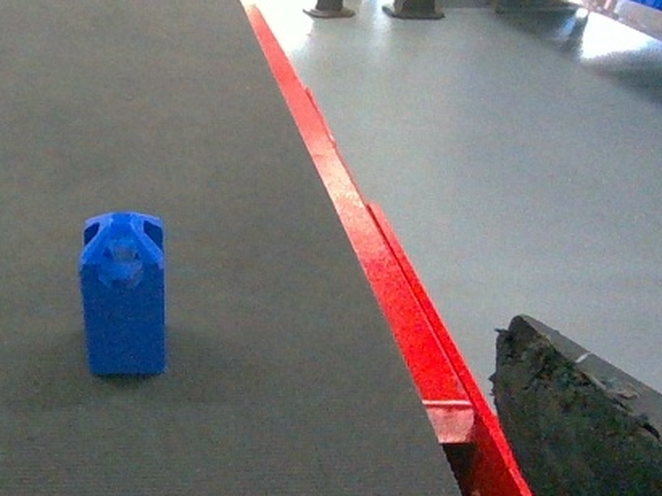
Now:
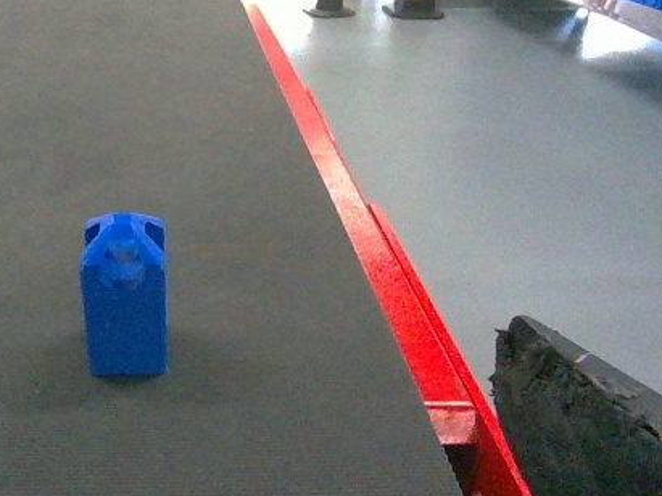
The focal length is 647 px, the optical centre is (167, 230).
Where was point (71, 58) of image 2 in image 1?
[71, 59]
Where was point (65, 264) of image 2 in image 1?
[64, 264]
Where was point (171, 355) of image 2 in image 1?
[170, 354]
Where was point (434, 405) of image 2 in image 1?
[432, 404]
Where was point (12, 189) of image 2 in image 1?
[11, 189]
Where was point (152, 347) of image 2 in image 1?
[151, 346]
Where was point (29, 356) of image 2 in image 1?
[29, 356]
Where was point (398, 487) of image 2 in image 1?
[397, 485]
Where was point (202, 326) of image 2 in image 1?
[201, 325]
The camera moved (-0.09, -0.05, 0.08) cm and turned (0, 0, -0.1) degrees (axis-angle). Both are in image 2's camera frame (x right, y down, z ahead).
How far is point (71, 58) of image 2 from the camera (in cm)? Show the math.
Same point in image 1: (71, 59)
Lens distortion: small
Without the rotation = (71, 59) rotated by (0, 0, 0.1) degrees = (71, 59)
Disparity in y = 59 - 58 = 1 px, too small to triangulate
Depth by eye ≈ 86.1 cm
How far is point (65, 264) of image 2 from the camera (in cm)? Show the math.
Same point in image 1: (64, 264)
Lens distortion: small
Without the rotation = (64, 264) rotated by (0, 0, 0.1) degrees = (64, 264)
Disparity in x = 64 - 65 = -1 px, too small to triangulate
Depth by eye ≈ 46.3 cm
